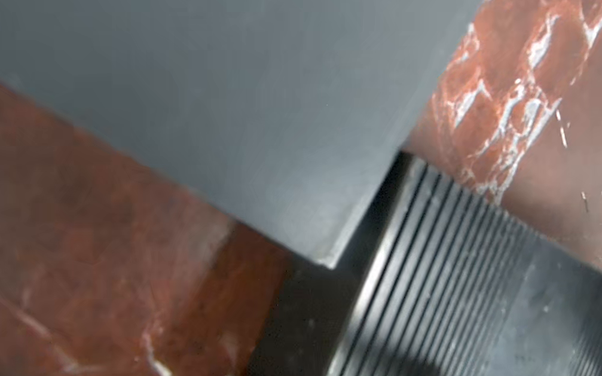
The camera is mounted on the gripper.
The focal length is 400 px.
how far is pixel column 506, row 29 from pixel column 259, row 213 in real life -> 0.097 m.
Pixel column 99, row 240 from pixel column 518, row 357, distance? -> 0.105 m.
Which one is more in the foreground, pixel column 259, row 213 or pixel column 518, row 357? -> Pixel column 259, row 213.
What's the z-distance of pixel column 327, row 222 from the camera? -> 0.072 m.
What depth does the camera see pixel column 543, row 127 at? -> 0.131 m.
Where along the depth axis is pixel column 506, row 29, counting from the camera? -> 0.115 m.
